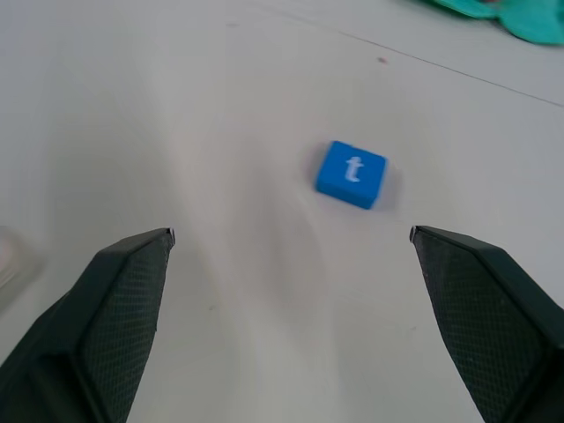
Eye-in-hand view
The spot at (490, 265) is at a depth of 7.0 cm.
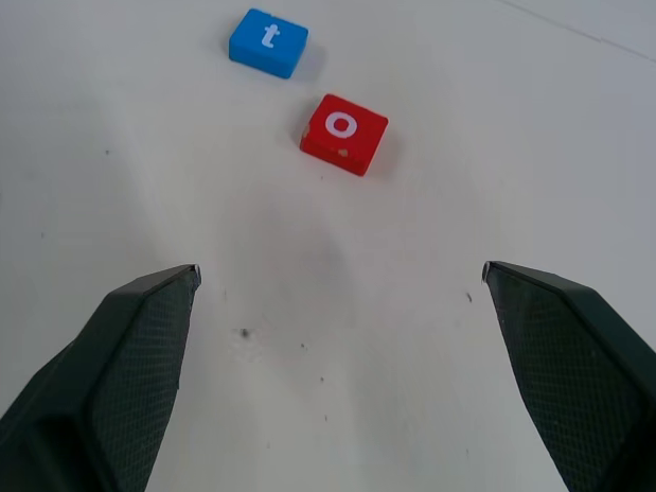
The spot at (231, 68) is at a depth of 20.8 cm.
